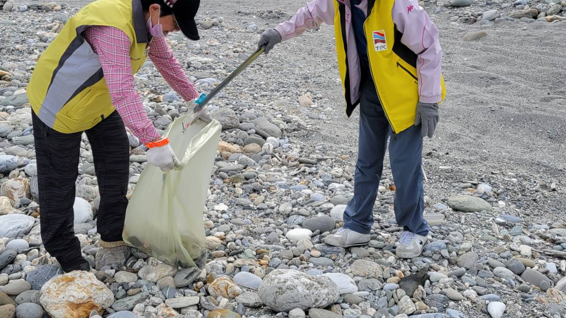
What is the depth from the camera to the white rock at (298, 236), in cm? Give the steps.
Edge pixels: (286, 237), (311, 231)
Actual size across the view ≈ 14.3 cm
Apparent size = √((311 − 286)² + (237 − 231)²) = 26 px
Focal length ≈ 570 px
Depth = focal length × actual size ÷ apparent size = 570 × 14.3 ÷ 26 = 313.5 cm
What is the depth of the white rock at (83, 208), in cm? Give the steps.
Edge pixels: (78, 196), (78, 223)
Actual size across the view ≈ 15.4 cm
Apparent size = 223 − 196 = 27 px
Depth = focal length × actual size ÷ apparent size = 570 × 15.4 ÷ 27 = 325.1 cm
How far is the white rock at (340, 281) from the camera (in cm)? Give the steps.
Edge pixels: (322, 274), (357, 291)
Actual size across the view ≈ 17.7 cm
Apparent size = √((357 − 322)² + (291 − 274)²) = 39 px
Depth = focal length × actual size ÷ apparent size = 570 × 17.7 ÷ 39 = 258.7 cm
